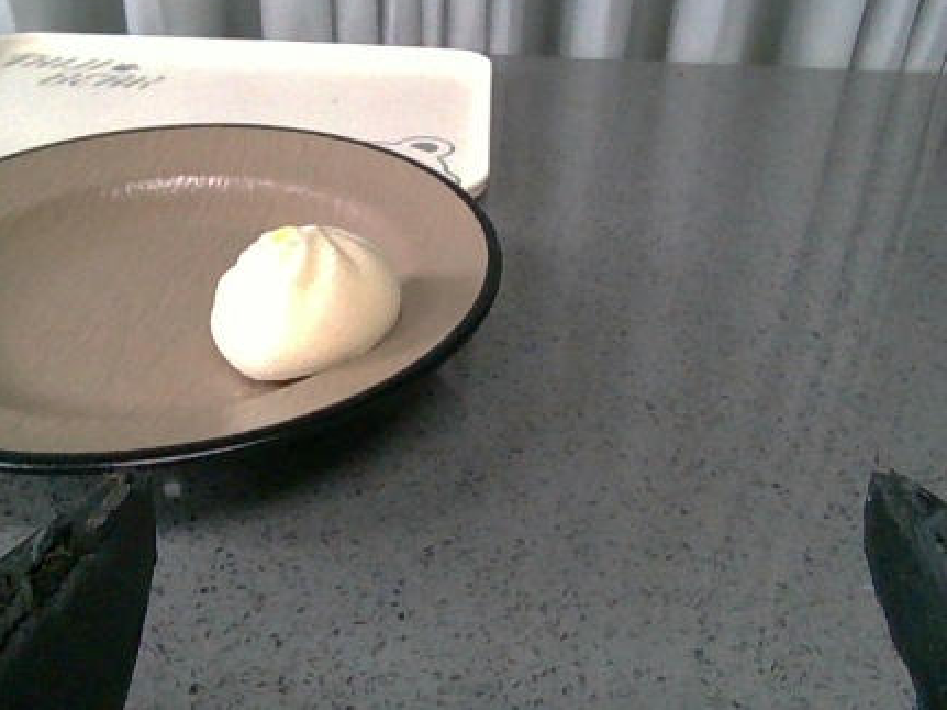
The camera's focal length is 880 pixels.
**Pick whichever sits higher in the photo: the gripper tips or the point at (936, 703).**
The gripper tips

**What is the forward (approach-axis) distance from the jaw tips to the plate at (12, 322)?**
About 0.181 meters

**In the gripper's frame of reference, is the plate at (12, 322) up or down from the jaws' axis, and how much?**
Down 0.087 meters

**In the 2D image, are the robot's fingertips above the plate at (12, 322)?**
No

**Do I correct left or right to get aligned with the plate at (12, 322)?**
Left

